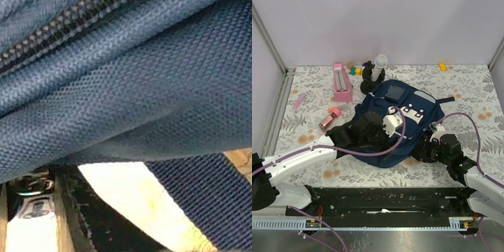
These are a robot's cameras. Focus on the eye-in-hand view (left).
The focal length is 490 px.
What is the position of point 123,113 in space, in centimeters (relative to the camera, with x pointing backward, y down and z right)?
(-10.9, -0.3, -0.1)

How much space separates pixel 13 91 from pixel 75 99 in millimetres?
14

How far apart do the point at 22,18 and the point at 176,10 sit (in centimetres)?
2.9

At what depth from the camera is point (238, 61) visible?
0.108 metres

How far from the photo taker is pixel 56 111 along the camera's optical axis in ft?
0.346

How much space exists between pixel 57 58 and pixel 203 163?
0.322 feet

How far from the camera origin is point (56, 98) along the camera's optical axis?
105 mm

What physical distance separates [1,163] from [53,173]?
0.020 metres

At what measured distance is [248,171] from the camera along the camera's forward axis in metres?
0.188

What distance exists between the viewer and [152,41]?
0.337ft

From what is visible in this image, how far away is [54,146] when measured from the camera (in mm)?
109

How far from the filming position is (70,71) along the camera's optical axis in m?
0.099

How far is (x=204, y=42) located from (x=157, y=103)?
1.6 cm

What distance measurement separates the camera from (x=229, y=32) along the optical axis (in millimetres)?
105

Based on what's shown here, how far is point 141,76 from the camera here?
0.105 m

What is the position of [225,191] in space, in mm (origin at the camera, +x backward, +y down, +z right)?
(-181, 22, 33)

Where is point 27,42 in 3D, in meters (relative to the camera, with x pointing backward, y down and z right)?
(-0.094, -0.016, -0.019)
